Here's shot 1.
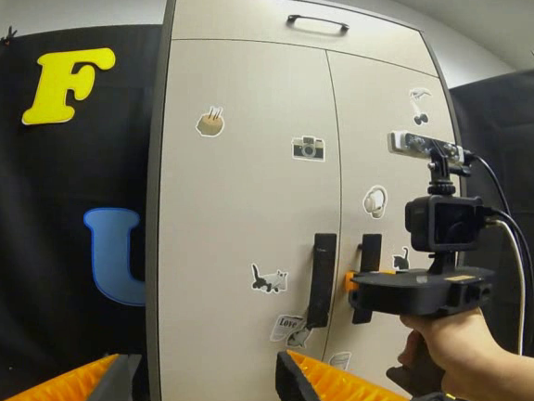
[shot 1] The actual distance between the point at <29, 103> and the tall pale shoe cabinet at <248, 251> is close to 83.9 cm.
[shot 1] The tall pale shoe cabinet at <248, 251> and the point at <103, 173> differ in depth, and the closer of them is the tall pale shoe cabinet at <248, 251>.
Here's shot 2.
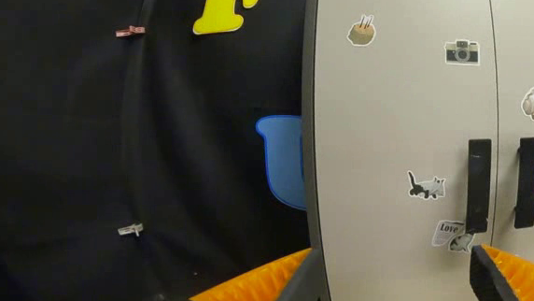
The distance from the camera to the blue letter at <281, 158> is 84.3 cm.
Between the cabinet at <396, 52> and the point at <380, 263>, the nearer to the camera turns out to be the cabinet at <396, 52>.
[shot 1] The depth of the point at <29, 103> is 64.3 cm.
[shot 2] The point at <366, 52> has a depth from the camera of 36.2 cm.
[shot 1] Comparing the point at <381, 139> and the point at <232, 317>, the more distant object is the point at <381, 139>.
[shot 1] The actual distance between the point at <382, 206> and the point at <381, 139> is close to 12.1 cm.
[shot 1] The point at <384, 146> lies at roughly 44.6 cm from the camera.
